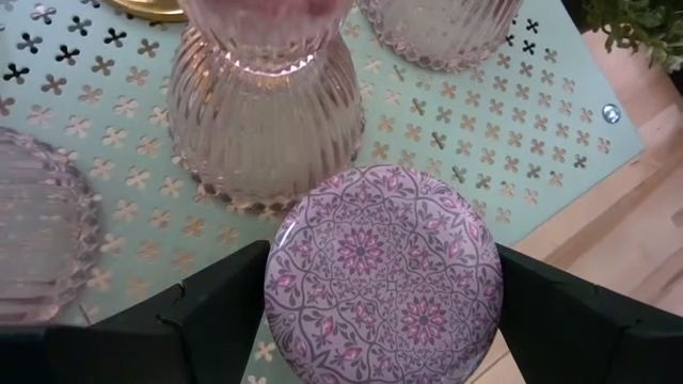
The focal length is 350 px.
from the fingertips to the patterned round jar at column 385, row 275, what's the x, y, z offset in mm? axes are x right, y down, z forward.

(0, 0, -28)

